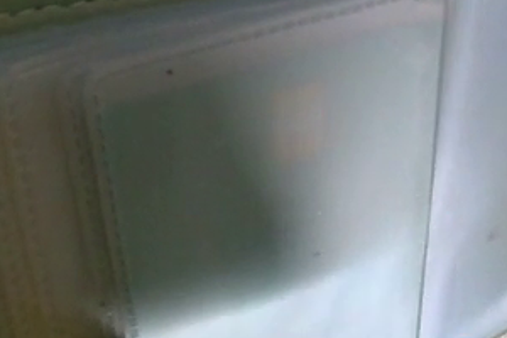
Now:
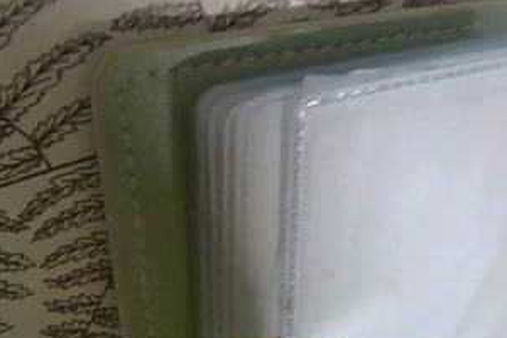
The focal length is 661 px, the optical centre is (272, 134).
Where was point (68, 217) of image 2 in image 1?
out of view
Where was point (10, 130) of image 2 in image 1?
out of view
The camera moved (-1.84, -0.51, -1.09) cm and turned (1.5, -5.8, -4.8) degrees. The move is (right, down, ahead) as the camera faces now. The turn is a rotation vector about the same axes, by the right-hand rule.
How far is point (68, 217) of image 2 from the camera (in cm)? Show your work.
Same point in image 1: out of view, so can't triangulate
Depth by eye: about 8.8 cm
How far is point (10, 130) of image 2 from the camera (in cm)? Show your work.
Same point in image 1: out of view, so can't triangulate
Depth by eye: about 8.0 cm
